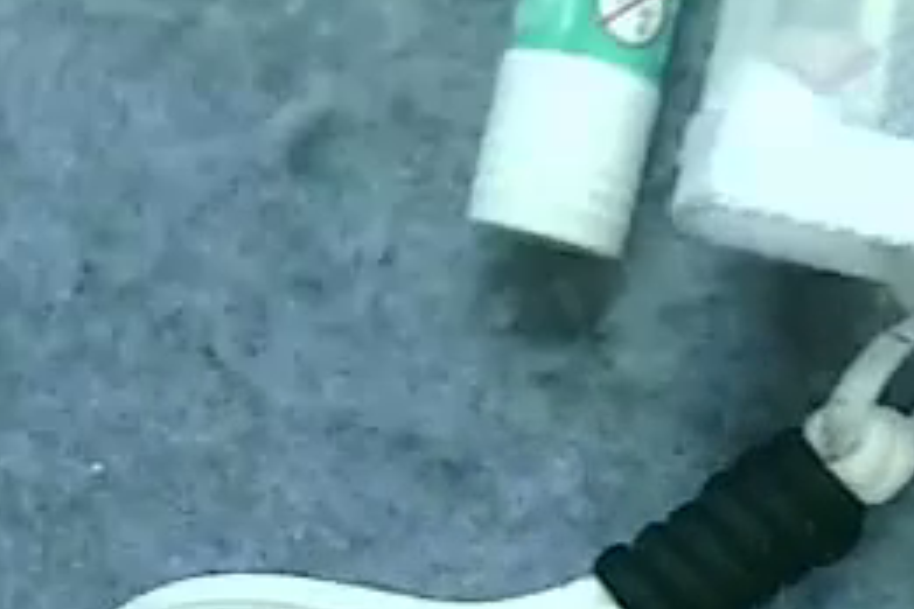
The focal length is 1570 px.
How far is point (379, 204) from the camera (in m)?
0.206
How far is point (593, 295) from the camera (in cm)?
19.9
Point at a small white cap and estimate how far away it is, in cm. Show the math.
Location: (569, 127)
Edges: (543, 237), (588, 57)
Apparent span = √((588 - 543)² + (237 - 57)²) = 186 px
Real span ≈ 2.1 cm
Depth = focal length · real span / apparent span = 1570 · 2.1 / 186 = 17.7 cm
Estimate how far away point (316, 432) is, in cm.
20.8
